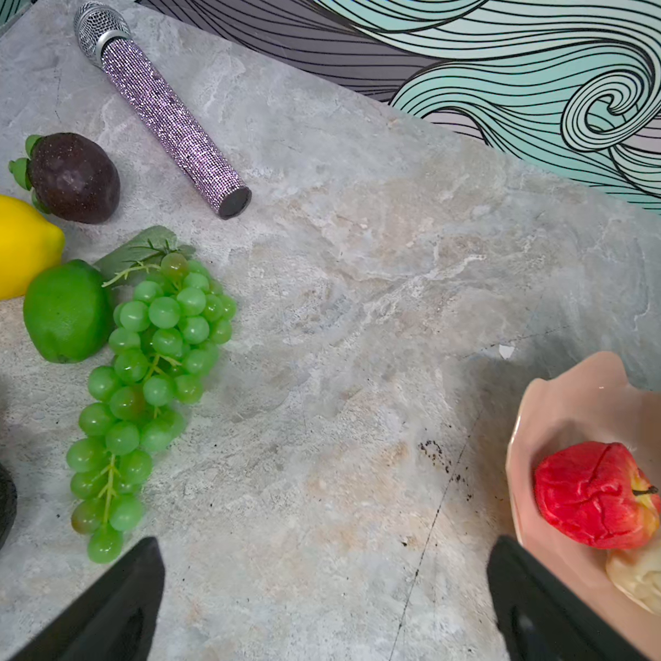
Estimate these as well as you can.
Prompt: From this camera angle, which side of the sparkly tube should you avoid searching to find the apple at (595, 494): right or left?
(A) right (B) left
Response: B

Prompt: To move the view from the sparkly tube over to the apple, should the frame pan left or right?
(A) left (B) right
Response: B

